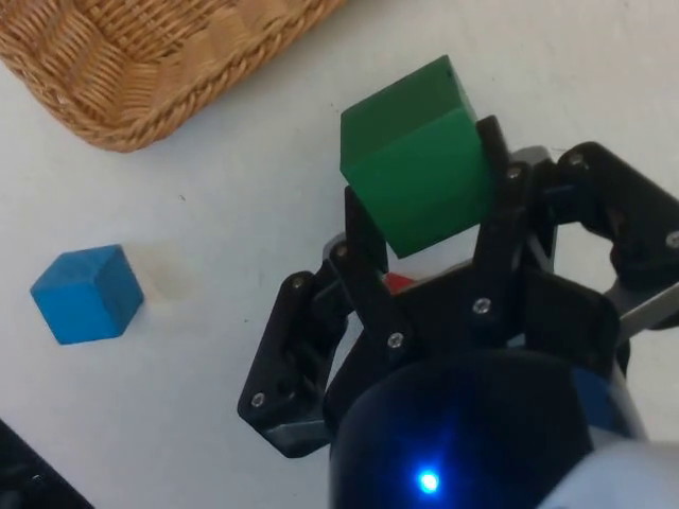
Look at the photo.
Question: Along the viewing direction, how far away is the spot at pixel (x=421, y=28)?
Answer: Around 37.8 cm.

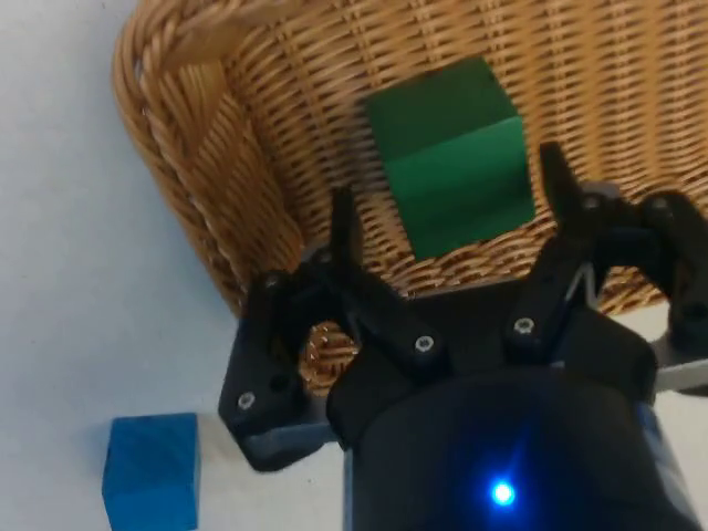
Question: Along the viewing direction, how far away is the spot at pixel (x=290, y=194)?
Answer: Around 29.8 cm.

